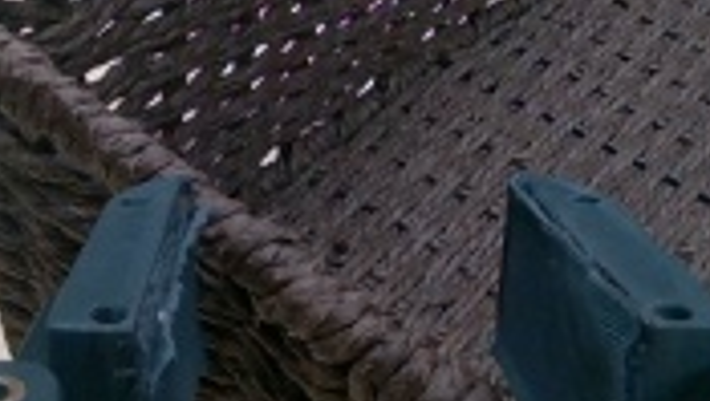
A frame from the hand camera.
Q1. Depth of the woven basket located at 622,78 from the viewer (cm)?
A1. 31.7 centimeters.

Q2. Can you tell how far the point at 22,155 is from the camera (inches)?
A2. 5.8 inches.

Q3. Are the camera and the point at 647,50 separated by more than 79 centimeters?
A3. Nope.

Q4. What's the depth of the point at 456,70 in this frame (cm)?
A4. 30.7 centimeters.

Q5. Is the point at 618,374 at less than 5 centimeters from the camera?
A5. Nope.

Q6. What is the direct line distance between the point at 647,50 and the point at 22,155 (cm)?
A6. 24.7 centimeters.

